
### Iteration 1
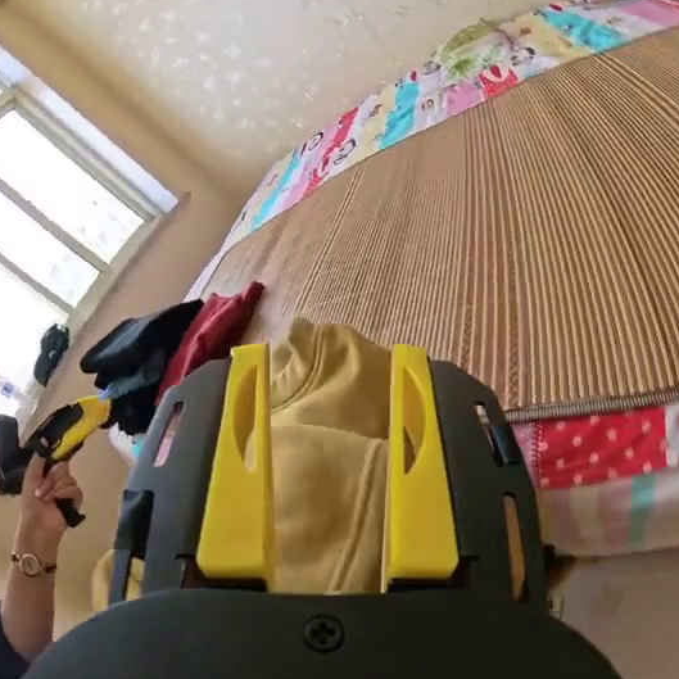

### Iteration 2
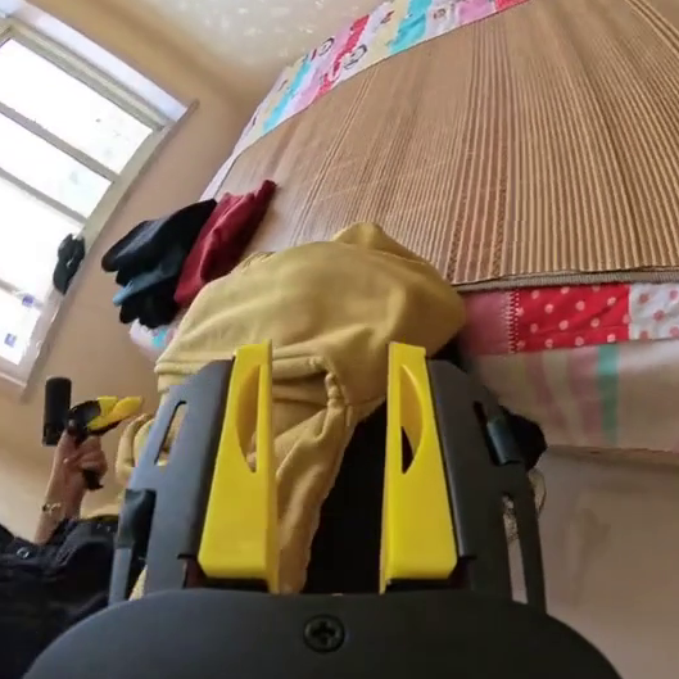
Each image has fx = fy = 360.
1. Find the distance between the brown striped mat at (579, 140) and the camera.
0.39m
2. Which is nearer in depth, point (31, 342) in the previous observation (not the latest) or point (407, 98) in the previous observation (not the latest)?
Point (407, 98) in the previous observation (not the latest)
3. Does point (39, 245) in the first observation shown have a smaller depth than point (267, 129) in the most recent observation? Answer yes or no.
No
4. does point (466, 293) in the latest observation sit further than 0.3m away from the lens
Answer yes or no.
Yes
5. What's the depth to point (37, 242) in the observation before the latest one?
1.78m
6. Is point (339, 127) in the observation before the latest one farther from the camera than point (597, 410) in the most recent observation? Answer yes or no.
Yes
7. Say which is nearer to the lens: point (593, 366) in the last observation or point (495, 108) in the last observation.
Point (593, 366) in the last observation
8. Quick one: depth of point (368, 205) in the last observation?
0.64m
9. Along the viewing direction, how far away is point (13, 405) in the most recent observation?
1.49m
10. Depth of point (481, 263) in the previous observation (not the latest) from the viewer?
0.51m
